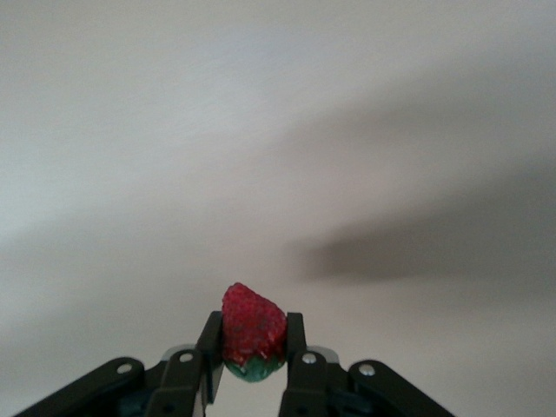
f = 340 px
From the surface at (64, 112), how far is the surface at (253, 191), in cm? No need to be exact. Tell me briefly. The 3D distance between the surface at (64, 112) and the surface at (253, 191) comes to 14 centimeters.
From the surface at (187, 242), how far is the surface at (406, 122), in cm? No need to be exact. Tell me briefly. The 3D distance between the surface at (187, 242) and the surface at (406, 122) comes to 16 centimeters.
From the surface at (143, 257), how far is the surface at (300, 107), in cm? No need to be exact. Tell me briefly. The 3D distance between the surface at (143, 257) and the surface at (300, 107) comes to 16 centimeters.
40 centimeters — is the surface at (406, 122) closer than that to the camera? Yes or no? yes
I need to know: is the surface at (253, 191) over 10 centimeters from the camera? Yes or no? yes
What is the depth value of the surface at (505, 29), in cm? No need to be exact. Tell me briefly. The depth of the surface at (505, 29) is 17 centimeters.
